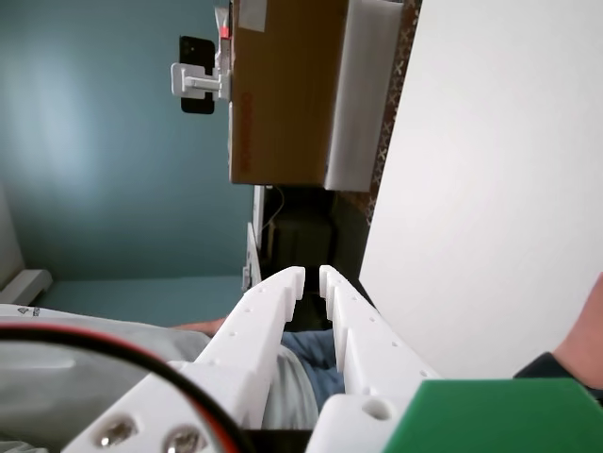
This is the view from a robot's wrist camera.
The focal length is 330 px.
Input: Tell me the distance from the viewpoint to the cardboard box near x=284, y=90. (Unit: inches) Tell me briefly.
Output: 31.5 inches or so.
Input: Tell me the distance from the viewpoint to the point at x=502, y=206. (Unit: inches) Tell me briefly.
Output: 10.9 inches or so.
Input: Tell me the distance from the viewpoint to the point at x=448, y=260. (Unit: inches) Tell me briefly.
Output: 13.7 inches or so.
